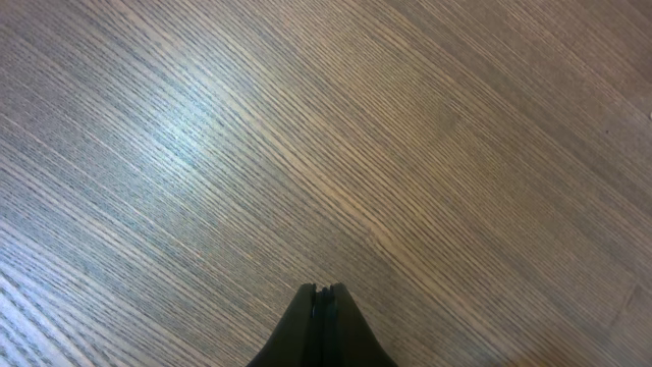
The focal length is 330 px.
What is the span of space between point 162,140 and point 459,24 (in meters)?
0.197

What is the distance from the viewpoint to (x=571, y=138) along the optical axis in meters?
0.221

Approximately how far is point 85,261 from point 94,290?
0.046 feet

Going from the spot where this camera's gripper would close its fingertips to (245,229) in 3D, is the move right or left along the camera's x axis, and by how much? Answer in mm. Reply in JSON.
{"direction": "left", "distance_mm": 41}

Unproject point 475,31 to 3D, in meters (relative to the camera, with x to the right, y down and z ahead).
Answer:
(0.099, -0.102, 0.219)

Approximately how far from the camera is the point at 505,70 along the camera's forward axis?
8.61 inches

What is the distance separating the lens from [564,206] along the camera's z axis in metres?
0.213

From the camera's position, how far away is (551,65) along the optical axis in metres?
0.227

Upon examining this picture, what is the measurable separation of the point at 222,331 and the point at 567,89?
0.267 metres

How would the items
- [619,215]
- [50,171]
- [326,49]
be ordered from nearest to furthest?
[50,171] → [326,49] → [619,215]

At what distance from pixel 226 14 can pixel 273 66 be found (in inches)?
1.56

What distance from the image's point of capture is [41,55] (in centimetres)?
16.4

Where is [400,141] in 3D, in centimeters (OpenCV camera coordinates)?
(4.4, -2.6, 19.6)

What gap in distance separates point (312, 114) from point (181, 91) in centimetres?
7.1

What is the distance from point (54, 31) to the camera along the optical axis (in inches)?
6.56

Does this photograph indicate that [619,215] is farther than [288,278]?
Yes

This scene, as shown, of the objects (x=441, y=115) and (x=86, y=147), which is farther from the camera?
(x=441, y=115)

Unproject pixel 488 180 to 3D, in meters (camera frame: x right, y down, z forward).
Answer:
(0.100, -0.002, 0.204)

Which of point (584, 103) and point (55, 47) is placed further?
point (584, 103)

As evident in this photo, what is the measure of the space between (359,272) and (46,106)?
0.179 metres

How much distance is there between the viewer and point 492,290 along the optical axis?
0.636 feet

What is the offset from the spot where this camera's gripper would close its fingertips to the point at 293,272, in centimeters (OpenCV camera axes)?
(-1.6, 1.2, 7.8)

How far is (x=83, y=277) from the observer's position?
0.503ft

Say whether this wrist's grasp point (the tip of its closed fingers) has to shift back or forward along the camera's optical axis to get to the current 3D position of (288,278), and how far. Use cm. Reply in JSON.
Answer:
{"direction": "forward", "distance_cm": 7.7}

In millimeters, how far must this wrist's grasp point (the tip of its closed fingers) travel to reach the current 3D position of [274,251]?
82

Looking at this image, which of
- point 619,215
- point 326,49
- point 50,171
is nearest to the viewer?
point 50,171

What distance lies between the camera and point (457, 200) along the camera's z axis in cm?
19.8
